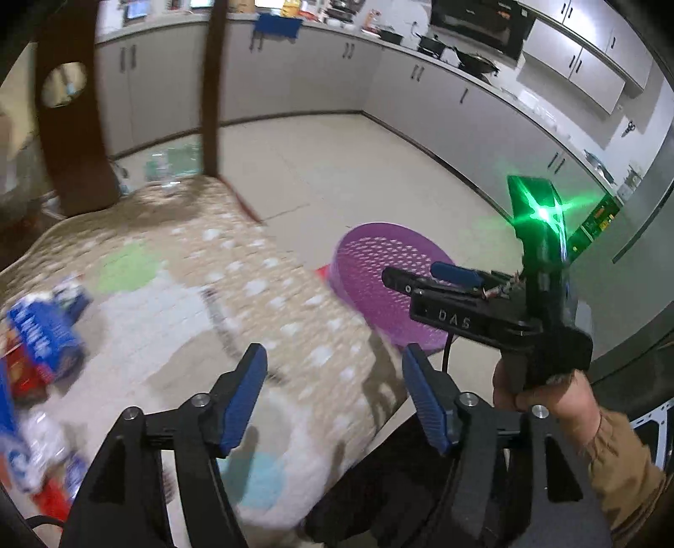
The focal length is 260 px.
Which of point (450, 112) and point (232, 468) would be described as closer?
point (232, 468)

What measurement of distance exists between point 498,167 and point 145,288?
76.48 inches

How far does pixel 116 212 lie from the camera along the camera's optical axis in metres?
0.242

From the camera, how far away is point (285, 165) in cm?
118.8

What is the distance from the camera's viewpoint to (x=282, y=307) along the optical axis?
0.246 m

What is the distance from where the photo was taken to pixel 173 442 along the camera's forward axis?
51mm

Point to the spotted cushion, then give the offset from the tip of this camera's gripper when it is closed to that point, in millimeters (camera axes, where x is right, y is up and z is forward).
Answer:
(202, 286), offset (-134, 29, 109)

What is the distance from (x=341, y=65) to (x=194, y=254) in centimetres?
198.9

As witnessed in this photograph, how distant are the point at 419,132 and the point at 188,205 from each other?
1985mm

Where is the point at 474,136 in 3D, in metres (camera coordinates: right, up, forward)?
(0.974, 1.009, 1.425)

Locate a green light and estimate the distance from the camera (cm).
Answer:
(535,210), 11.7 cm

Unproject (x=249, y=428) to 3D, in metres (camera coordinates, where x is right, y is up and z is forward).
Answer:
(-0.069, -0.118, 0.175)

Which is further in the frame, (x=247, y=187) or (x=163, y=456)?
(x=247, y=187)

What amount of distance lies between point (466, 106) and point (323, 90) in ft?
3.465

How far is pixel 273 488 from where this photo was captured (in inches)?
5.94

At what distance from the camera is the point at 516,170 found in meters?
1.316

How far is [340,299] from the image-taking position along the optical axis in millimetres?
265

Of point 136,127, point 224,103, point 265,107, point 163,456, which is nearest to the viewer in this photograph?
point 163,456

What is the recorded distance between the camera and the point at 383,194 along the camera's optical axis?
123.4 centimetres
